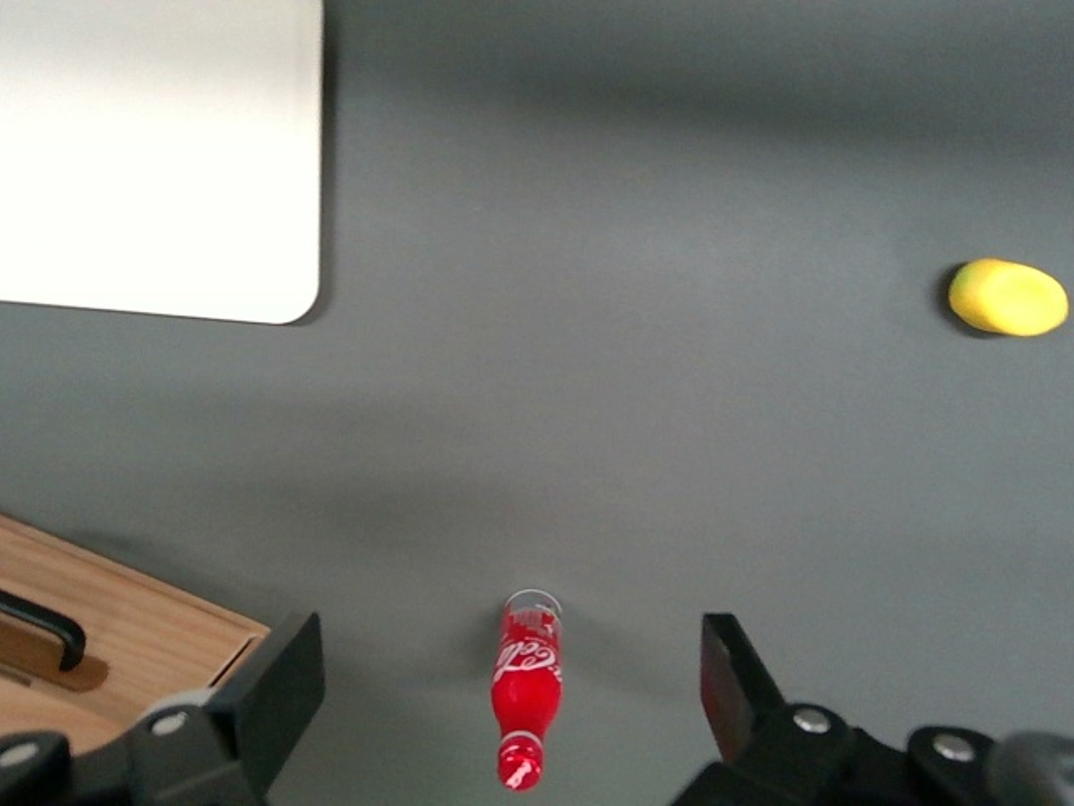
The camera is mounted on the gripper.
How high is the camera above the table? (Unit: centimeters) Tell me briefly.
The camera is 52.9 cm above the table.
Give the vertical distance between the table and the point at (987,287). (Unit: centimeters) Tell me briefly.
The point at (987,287) is 3.7 cm above the table.
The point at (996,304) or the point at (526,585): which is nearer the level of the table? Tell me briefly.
Of the point at (996,304) and the point at (526,585), the point at (526,585) is lower.
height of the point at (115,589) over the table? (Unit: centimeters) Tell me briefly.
Relative to the table, the height of the point at (115,589) is 3.7 cm.
